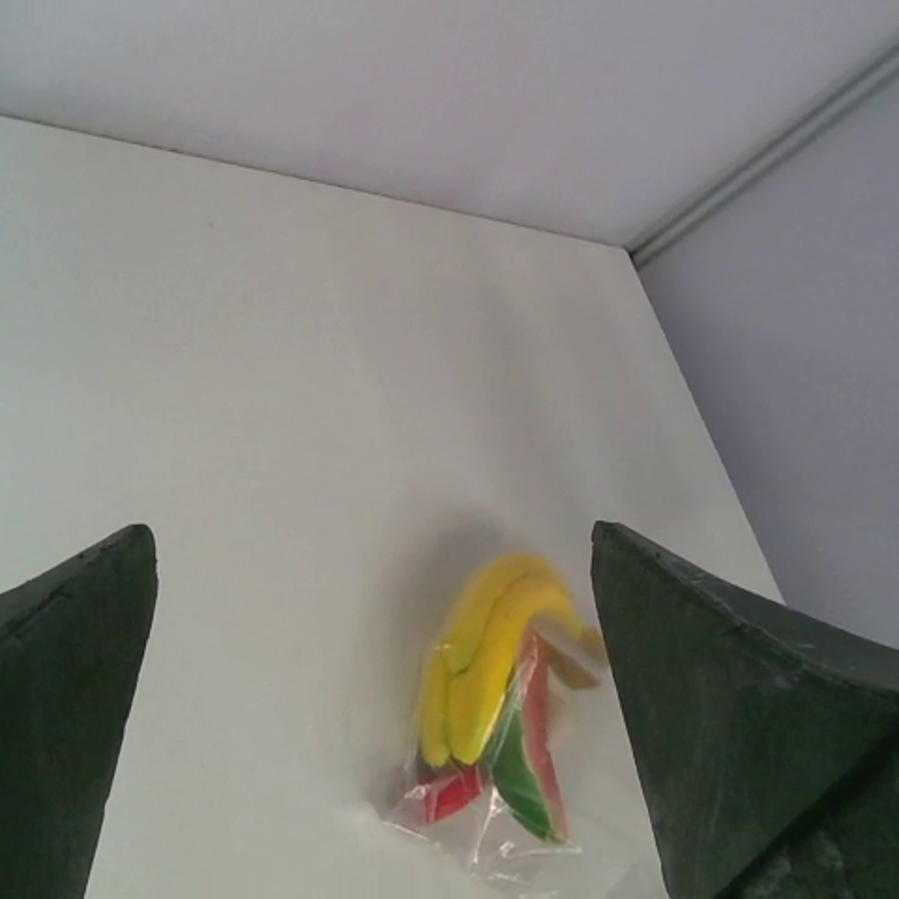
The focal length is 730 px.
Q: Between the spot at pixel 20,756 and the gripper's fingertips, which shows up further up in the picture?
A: The gripper's fingertips
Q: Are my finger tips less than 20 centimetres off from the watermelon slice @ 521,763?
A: No
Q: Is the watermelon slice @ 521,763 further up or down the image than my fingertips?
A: Down
